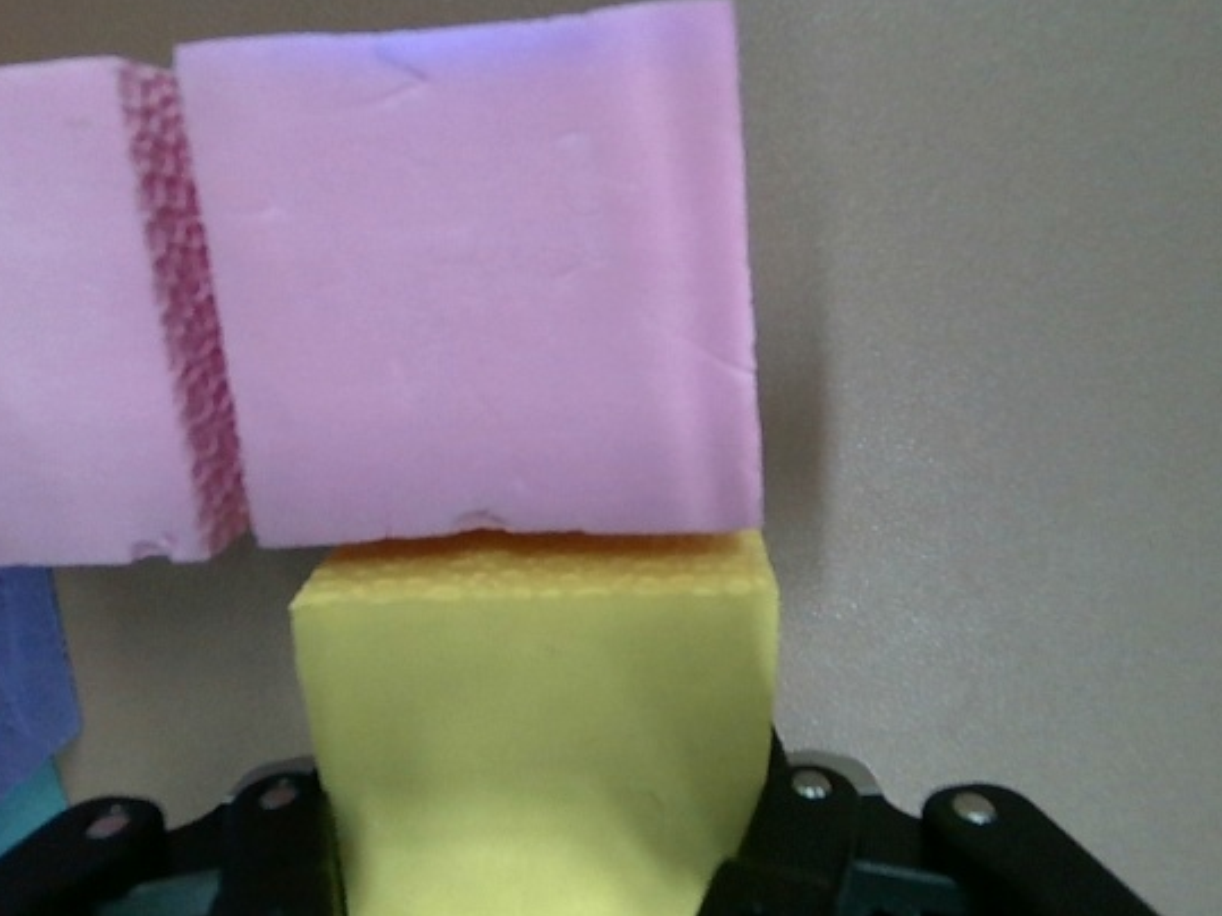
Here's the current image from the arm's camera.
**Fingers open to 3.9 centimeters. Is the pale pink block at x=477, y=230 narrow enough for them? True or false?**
False

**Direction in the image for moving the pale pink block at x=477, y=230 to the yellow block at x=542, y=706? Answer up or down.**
Down

